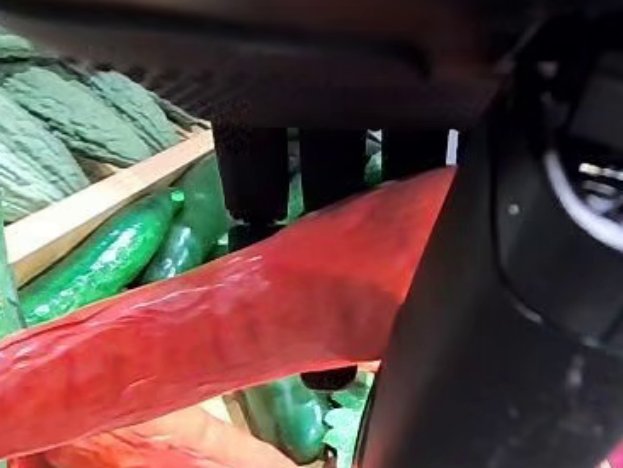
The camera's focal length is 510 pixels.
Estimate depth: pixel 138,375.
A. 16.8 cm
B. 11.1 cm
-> B.
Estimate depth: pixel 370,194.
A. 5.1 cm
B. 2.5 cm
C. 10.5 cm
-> C.
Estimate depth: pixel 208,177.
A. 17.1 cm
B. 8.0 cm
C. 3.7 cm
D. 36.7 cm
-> D.
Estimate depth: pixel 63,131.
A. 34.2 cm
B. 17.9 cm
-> A.
